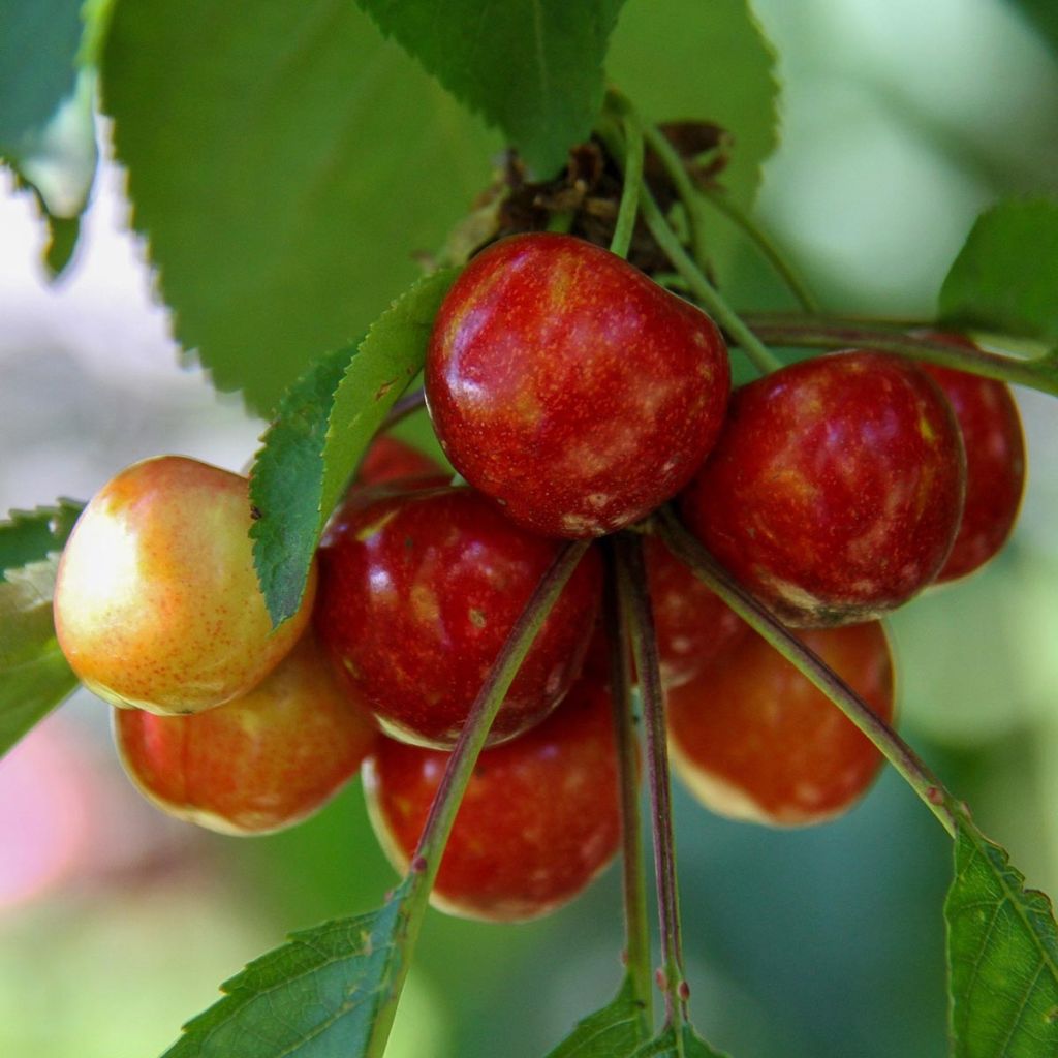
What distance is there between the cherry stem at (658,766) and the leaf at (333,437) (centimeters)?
3.5 cm.

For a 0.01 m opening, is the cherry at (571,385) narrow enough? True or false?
False.

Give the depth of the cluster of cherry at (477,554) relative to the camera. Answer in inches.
6.4 in.

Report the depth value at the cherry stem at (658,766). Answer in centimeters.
15.7 cm.

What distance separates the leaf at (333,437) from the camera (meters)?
0.146 m.

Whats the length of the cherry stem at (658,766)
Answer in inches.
1.4 in.

